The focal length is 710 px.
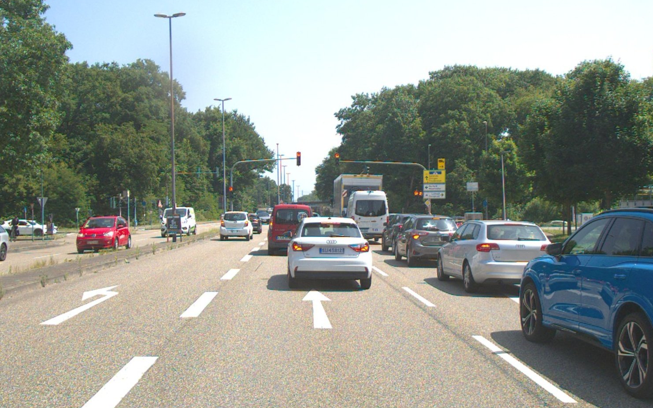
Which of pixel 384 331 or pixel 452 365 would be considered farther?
pixel 384 331

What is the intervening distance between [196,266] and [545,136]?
2572cm

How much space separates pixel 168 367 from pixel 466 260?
900 cm

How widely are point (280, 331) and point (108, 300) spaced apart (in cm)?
419

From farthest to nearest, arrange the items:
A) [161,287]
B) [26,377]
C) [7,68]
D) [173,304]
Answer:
[7,68]
[161,287]
[173,304]
[26,377]

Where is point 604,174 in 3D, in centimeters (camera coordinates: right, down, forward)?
(1288, -130, 3344)

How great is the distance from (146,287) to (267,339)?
610 centimetres

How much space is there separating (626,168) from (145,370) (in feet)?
101

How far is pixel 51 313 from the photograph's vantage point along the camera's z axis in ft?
34.0

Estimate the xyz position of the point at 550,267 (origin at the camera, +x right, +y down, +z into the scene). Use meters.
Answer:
(2.63, 0.71, 8.43)

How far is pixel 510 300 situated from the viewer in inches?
502

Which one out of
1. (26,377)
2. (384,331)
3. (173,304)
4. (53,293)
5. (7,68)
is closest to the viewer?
(26,377)

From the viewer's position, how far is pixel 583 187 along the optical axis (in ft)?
114

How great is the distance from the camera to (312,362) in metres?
7.21

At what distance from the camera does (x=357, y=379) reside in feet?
21.5

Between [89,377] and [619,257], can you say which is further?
[619,257]

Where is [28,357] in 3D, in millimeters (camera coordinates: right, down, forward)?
(-3090, 1520, 7270)

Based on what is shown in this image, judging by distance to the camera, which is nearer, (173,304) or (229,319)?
(229,319)

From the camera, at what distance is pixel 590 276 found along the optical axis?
7.33m

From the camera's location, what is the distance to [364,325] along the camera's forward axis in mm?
9591

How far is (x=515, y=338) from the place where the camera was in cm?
880

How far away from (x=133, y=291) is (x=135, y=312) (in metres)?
2.86

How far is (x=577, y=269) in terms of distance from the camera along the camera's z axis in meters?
7.67
